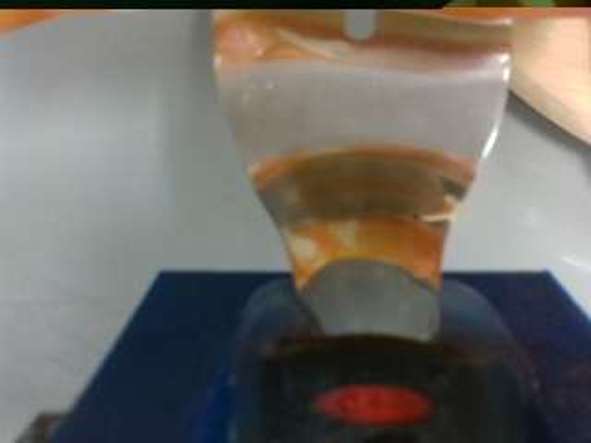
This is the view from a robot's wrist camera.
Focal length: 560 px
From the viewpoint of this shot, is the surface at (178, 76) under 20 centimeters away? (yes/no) no
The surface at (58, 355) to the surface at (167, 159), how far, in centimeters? approx. 13.8 centimeters
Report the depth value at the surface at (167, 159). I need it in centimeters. approx. 37.5 centimeters
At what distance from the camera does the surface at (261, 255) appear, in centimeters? approx. 36.5 centimeters
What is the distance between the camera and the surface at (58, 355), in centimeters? approx. 34.3 centimeters
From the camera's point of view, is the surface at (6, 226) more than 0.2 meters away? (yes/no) yes
